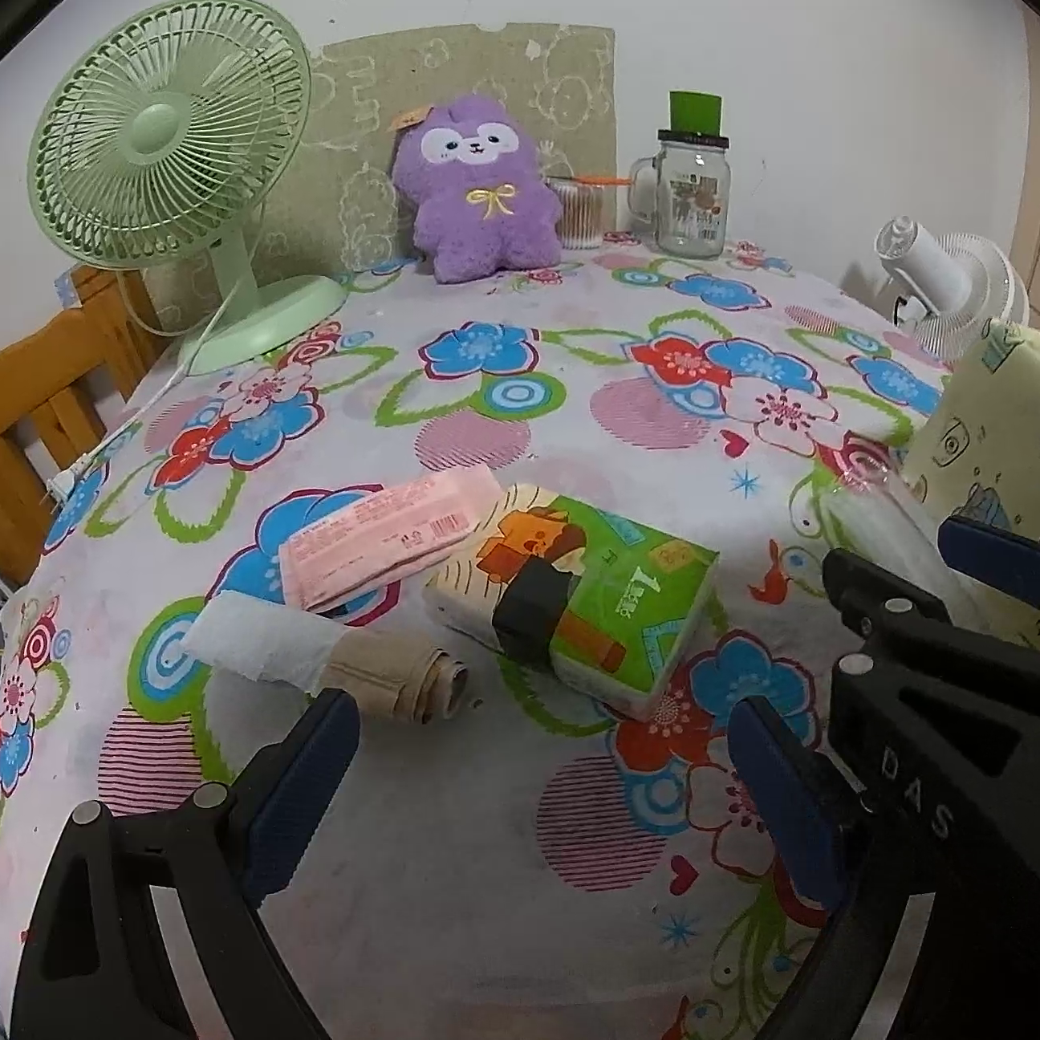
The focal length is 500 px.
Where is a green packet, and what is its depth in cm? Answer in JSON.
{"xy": [592, 596], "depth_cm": 13.2}
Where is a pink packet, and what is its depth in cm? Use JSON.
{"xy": [392, 534], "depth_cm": 17.5}
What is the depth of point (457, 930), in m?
0.098
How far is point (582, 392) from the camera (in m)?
0.245
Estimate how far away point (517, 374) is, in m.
0.262
